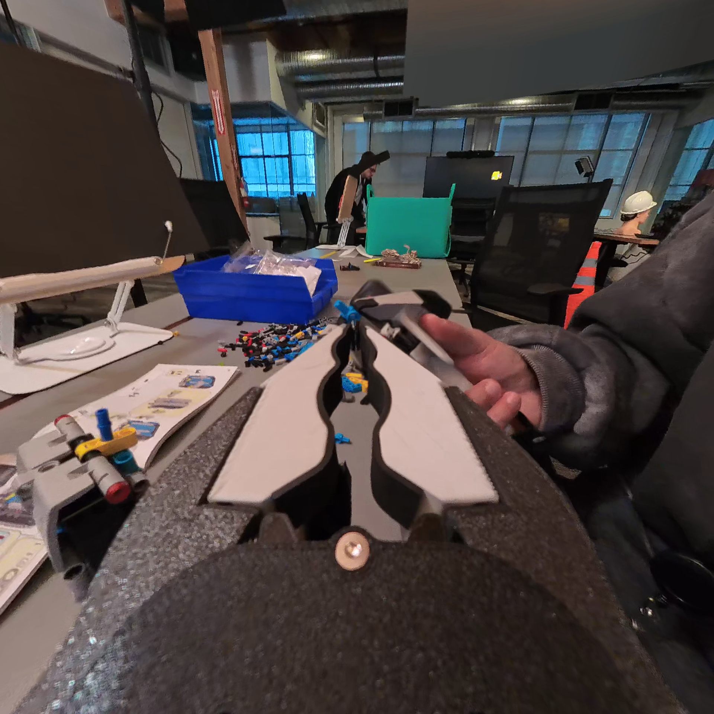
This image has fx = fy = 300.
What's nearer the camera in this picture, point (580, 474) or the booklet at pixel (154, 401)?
point (580, 474)
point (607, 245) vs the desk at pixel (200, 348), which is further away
point (607, 245)
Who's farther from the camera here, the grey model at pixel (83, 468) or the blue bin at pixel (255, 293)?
blue bin
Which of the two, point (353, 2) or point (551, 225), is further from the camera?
point (353, 2)
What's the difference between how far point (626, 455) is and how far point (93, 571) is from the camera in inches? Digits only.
5.4
